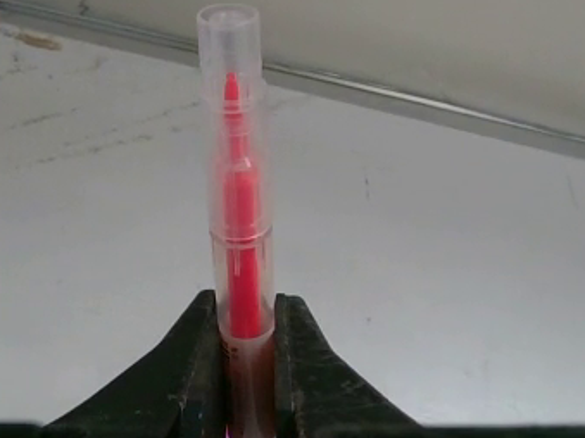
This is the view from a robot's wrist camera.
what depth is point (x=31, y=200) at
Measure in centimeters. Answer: 39.7cm
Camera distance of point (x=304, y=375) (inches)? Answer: 3.7in
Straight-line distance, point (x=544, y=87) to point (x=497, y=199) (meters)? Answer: 0.095m
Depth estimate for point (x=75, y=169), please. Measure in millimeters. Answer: 412mm
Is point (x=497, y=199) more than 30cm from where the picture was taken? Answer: Yes
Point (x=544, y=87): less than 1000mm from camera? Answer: Yes
